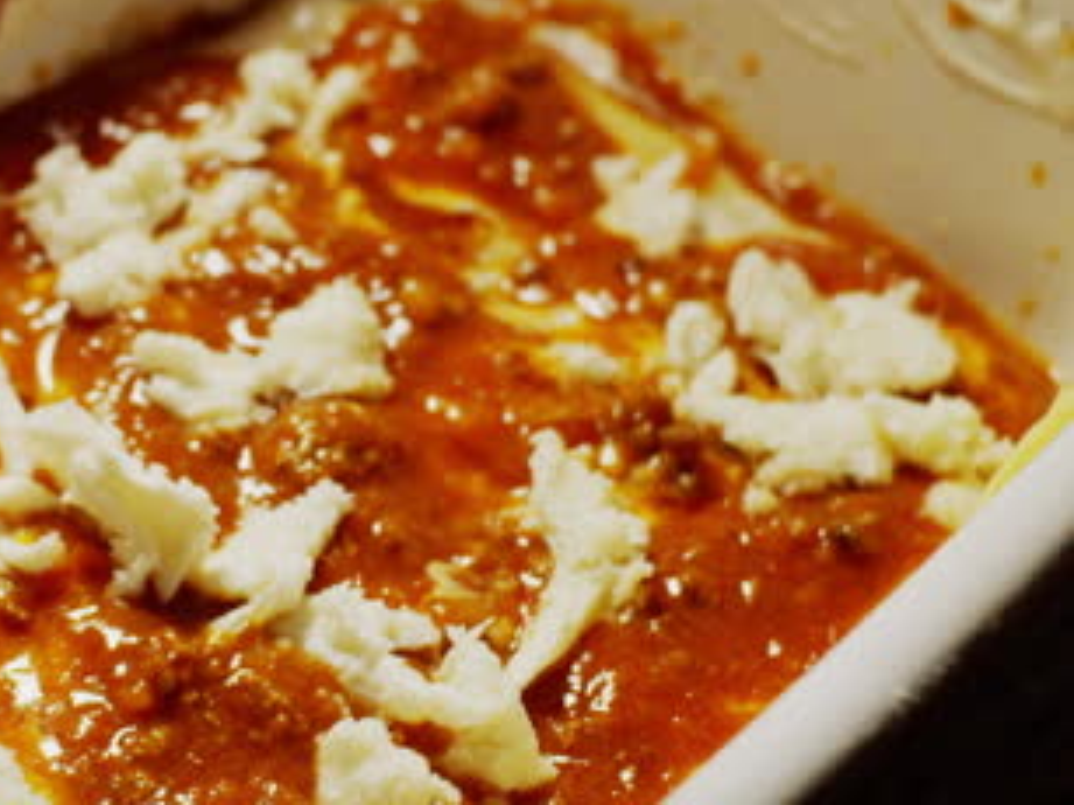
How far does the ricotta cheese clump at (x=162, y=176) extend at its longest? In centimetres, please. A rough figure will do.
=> roughly 4 cm
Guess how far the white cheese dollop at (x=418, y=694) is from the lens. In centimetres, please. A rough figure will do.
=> roughly 34 cm
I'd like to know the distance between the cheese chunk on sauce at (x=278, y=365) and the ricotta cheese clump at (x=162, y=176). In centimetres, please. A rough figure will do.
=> roughly 4 cm
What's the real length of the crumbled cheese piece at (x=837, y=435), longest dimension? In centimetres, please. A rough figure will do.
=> roughly 4 cm
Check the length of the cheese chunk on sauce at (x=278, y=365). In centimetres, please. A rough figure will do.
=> roughly 3 cm
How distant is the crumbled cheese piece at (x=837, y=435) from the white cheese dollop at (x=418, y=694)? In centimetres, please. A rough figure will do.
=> roughly 6 cm
